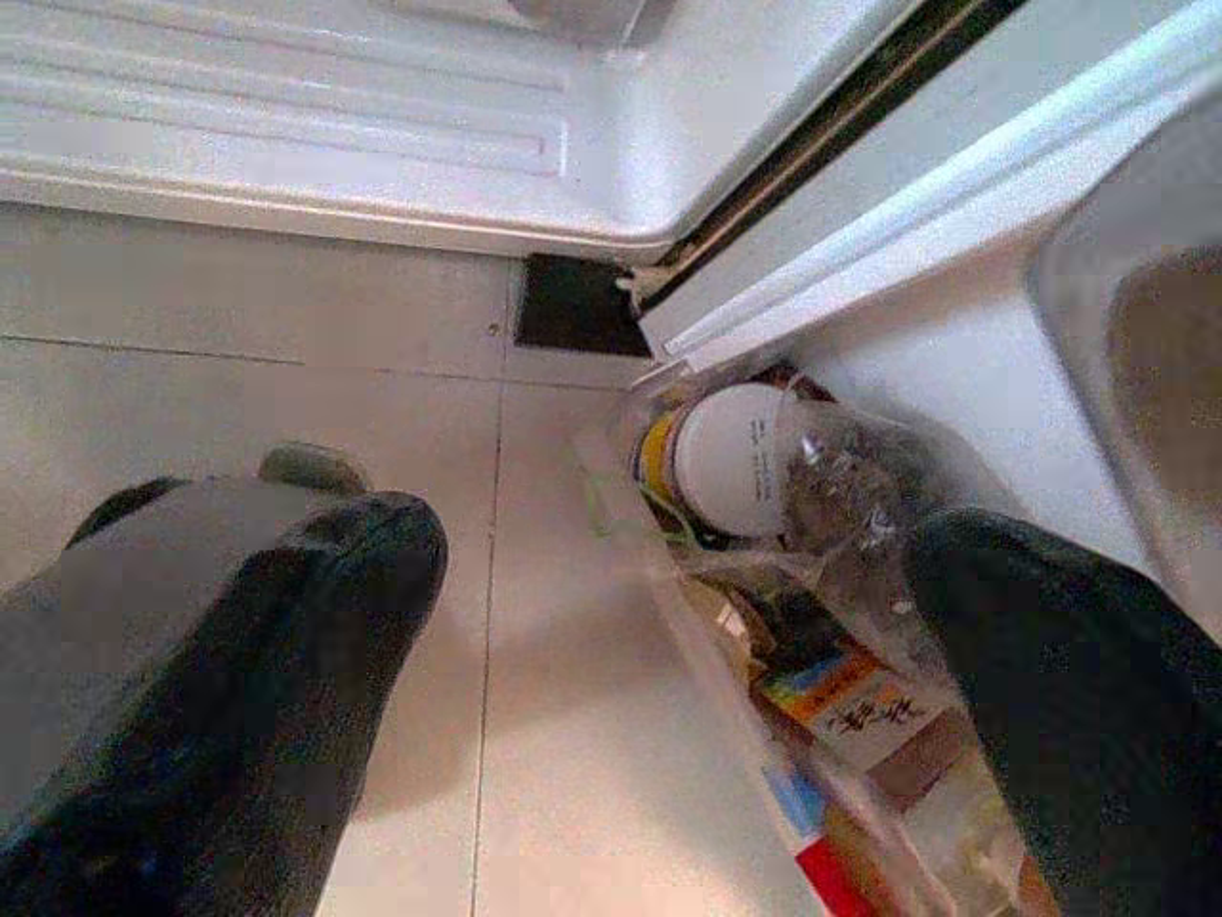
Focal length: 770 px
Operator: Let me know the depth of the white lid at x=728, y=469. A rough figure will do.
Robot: Approx. 40 centimetres.
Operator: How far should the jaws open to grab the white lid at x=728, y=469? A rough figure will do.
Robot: Approx. 5 centimetres.
